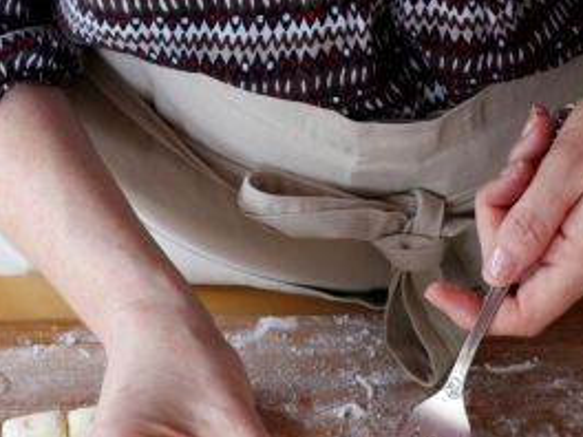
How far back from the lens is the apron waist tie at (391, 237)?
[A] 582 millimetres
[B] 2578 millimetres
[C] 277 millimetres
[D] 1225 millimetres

D

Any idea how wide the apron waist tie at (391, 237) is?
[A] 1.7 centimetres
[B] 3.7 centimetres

B

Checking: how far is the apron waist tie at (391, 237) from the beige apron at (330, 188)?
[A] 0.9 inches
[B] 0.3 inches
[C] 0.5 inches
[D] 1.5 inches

D

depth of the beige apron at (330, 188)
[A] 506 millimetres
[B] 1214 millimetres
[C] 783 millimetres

B

